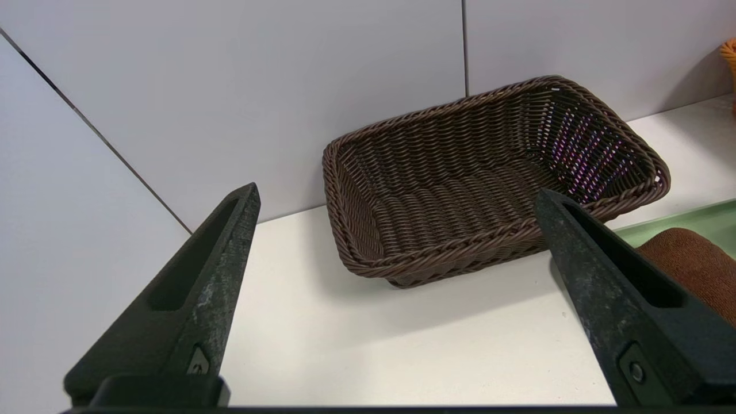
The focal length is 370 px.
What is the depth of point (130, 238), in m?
0.403
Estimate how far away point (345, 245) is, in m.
0.337
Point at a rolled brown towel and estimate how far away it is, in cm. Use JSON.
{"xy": [689, 264], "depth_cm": 29.2}
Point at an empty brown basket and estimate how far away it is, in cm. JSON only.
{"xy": [459, 242], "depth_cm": 31.0}
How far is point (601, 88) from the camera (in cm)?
45.4
